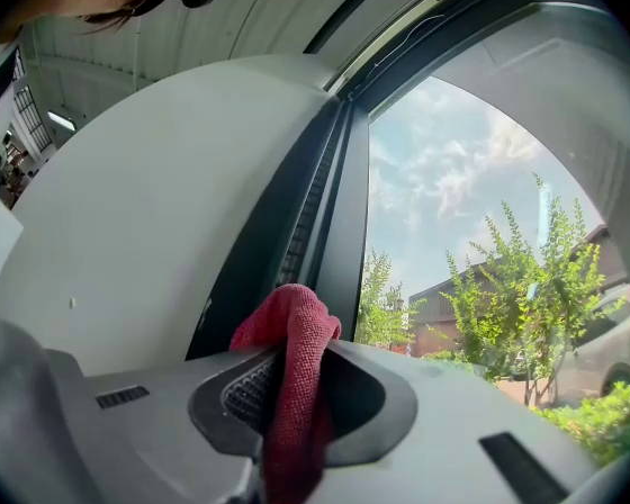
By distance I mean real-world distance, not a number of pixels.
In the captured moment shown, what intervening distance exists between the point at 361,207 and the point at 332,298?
12.9cm

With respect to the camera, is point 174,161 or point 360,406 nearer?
point 360,406

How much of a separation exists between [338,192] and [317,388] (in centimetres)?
18.5

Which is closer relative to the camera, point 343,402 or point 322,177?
point 343,402

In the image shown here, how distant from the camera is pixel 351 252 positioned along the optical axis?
0.570ft

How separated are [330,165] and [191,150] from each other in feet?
0.535

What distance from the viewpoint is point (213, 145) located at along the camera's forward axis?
16.1 centimetres

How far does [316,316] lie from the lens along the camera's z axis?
0.091 m

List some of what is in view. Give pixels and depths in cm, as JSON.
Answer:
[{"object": "red cloth", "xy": [293, 394], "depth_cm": 7.0}]

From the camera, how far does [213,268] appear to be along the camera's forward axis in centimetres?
13.1

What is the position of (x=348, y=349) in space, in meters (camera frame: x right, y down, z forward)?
(0.019, 0.053, 0.084)

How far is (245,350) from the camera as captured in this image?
0.254ft

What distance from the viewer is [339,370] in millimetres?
76

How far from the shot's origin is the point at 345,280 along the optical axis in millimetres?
157

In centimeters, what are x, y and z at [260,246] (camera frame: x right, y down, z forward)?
(-5.2, -0.5, 15.6)

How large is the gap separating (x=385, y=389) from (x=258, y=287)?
118 mm

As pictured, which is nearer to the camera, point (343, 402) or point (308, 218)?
point (343, 402)

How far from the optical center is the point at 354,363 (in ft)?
0.224
